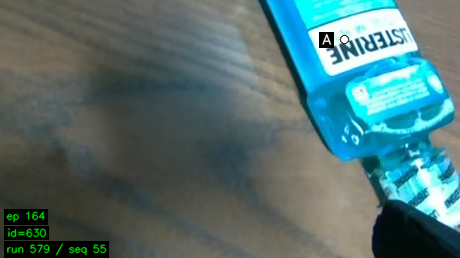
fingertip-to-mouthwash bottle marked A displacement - 0.08 m to the right, then 0.00 m up, then 0.12 m forward.
